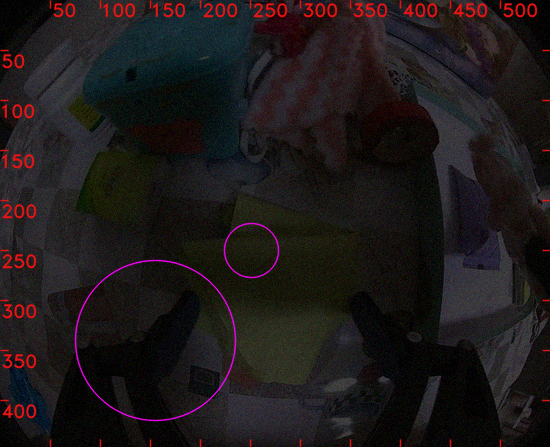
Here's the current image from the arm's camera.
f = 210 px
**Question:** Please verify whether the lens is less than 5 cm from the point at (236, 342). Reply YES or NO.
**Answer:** NO

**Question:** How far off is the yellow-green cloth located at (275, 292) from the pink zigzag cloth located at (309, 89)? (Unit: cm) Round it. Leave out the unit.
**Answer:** 11

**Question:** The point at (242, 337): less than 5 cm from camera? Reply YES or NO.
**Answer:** NO

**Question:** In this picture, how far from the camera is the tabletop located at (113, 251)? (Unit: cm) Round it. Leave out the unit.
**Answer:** 12

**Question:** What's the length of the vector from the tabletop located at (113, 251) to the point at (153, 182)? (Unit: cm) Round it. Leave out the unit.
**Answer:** 6

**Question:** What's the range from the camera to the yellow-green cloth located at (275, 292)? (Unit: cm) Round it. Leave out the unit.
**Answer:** 10

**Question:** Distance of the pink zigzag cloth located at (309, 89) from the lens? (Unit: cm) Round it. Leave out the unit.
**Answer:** 10

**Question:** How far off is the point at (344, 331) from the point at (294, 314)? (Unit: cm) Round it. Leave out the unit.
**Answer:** 5

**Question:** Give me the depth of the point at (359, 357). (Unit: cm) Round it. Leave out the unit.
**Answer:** 12

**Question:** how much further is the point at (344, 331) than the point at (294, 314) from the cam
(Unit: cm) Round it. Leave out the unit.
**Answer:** 2

